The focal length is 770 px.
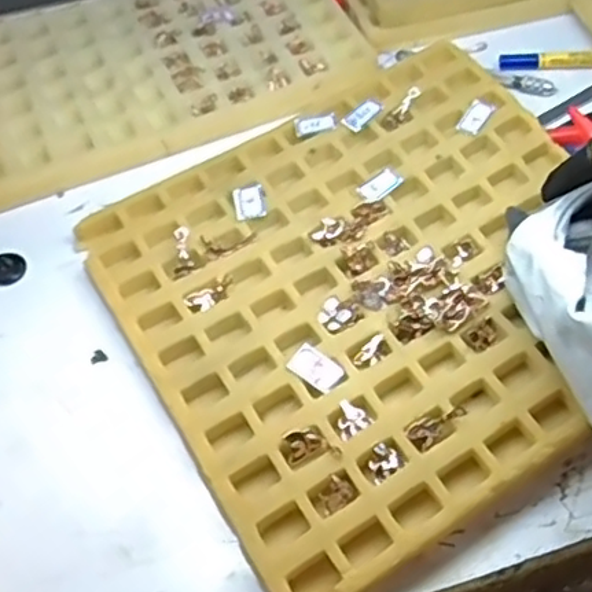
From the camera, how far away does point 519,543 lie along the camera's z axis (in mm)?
317

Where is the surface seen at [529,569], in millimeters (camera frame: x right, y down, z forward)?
(99, 116, 313)

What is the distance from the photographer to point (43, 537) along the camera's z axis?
356mm

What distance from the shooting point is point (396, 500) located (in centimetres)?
32.1

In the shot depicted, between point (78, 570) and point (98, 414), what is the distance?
7.5 cm

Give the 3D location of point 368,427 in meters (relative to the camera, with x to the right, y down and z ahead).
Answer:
(0.033, 0.059, 0.340)

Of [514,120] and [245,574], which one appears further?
[514,120]

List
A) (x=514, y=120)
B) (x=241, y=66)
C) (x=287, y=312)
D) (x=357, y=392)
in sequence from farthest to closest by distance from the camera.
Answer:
1. (x=241, y=66)
2. (x=514, y=120)
3. (x=287, y=312)
4. (x=357, y=392)

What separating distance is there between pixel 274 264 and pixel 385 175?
0.08 m

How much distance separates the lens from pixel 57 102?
1.681ft

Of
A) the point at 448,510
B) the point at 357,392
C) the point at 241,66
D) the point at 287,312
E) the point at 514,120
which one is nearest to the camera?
the point at 448,510

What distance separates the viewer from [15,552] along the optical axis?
0.35 meters

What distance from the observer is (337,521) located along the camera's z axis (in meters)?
0.32

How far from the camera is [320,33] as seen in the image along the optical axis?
524 mm

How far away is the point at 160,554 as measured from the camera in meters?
0.34

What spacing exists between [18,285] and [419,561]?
26.4 centimetres

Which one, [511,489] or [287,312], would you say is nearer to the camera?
[511,489]

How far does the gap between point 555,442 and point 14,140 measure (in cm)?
36.1

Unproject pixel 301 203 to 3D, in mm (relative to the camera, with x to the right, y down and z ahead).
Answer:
(5, -51, 434)

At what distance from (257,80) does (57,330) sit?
0.653 feet

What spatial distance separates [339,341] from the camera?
376mm

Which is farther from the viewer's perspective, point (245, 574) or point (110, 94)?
point (110, 94)

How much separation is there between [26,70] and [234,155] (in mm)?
163
